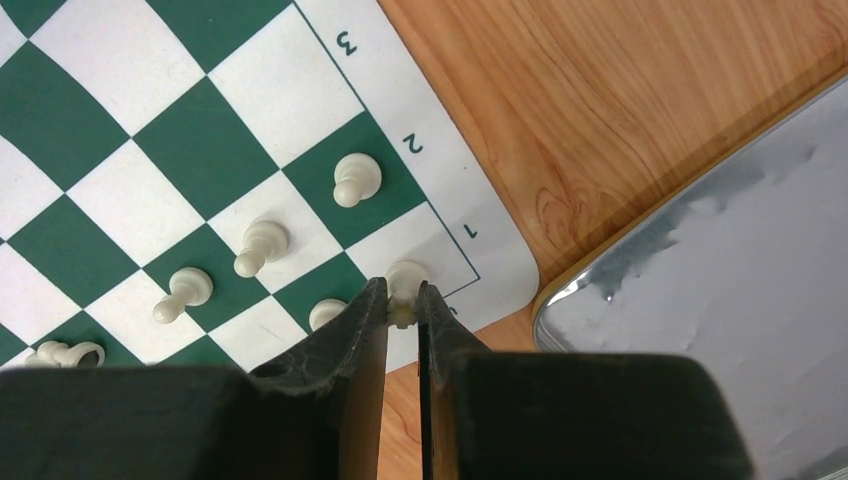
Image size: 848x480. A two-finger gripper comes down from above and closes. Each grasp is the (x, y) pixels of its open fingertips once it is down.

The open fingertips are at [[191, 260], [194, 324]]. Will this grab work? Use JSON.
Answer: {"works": true}

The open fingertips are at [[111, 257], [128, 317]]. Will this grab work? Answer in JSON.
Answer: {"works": false, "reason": "misses"}

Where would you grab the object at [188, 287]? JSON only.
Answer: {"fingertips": [[155, 260], [224, 315]]}

